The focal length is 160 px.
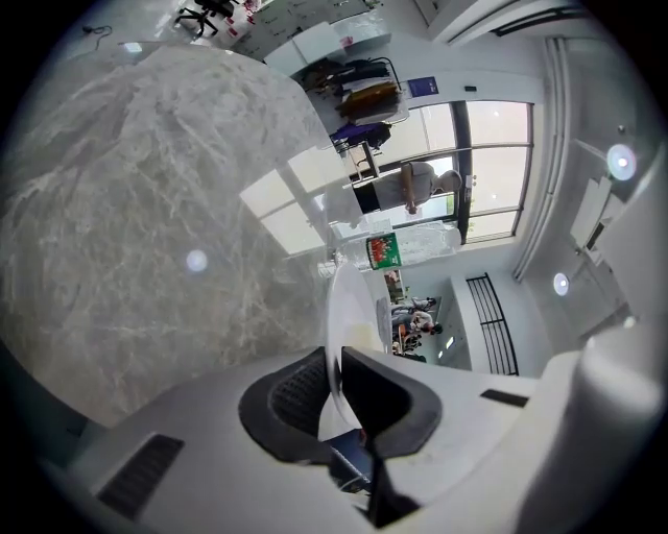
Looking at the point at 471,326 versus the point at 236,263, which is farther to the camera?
the point at 471,326

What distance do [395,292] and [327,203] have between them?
428.4 centimetres

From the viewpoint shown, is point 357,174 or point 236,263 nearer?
point 236,263

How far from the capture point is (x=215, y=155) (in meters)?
0.11

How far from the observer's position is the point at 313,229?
0.27 meters

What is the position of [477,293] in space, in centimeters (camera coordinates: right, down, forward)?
(445.9, 78.9, 395.5)

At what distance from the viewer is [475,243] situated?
3637mm

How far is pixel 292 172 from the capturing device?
231 millimetres

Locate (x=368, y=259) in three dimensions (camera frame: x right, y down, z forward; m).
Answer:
(0.062, -0.018, 0.288)

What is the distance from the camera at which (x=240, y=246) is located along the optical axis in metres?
0.14

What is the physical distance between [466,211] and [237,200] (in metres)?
4.59

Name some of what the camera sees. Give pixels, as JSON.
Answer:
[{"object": "plate", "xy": [346, 312]}]

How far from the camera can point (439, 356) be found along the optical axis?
5.12 m

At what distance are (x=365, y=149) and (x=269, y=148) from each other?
291.9 cm

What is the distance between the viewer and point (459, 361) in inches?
139.74

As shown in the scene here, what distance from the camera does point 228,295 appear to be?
0.12 m

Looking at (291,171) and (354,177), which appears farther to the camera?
(354,177)

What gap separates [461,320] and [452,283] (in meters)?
1.22
